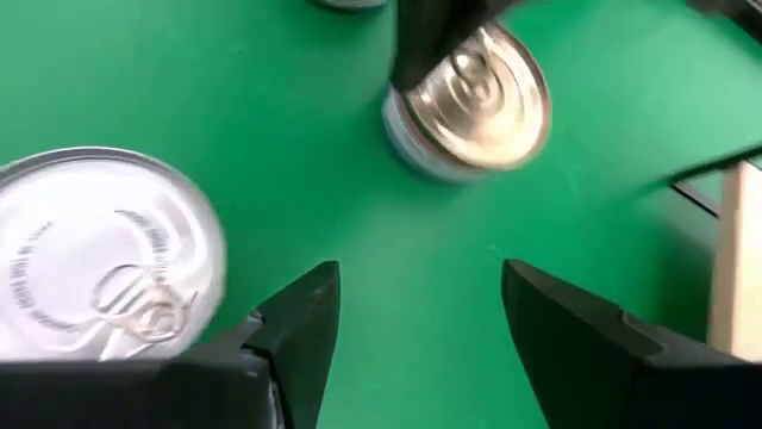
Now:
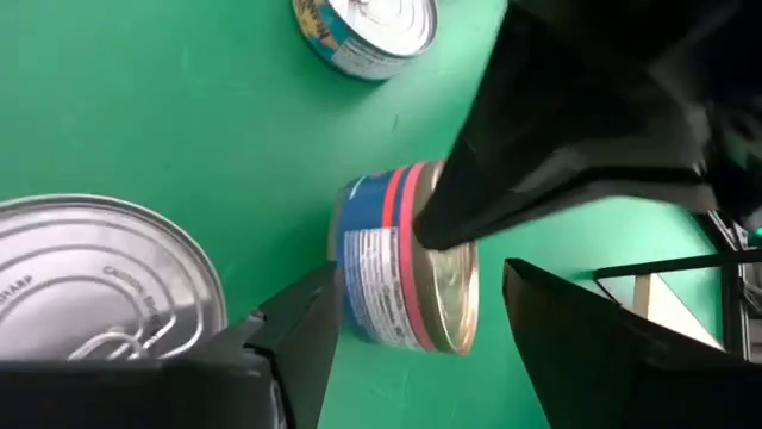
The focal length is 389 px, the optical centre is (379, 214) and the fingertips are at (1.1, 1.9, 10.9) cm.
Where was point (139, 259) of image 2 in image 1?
[145, 202]
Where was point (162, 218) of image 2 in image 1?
[167, 166]
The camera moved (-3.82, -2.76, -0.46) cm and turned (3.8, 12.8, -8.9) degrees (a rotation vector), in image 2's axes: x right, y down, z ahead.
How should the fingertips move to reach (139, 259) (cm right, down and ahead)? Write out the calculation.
Same point in image 1: (145, 202)
Lens distortion: small
With the camera's turn undone = (145, 202) rotated by (-3.8, -12.8, 8.9) degrees = (11, 178)
Shift in x = 11 - 139 = -128 px
Pixels from centre = 11 - 379 = -368 px
Depth = (focal length * move right - pixels from centre * move ahead) / shift = (389 * (-3.82) - (-368) * (-0.46)) / (-128) = (-1485.98 - 169.28) / (-128) = -1655.26 / (-128) = 12.9 cm
Right of the camera = (x - centre x) * depth / focal length = (139 - 379) * 12.9 / 389 = -8.0 cm
Down from the camera = (y - centre y) * depth / focal length = (259 - 214) * 12.9 / 389 = 1.5 cm
From the fingertips = (right, down, depth) - fingertips = (-8.0, 1.5, 12.9) - (1.1, 1.9, 10.9) = (-9.1, -0.4, 2.0) cm
Between the fingers? no
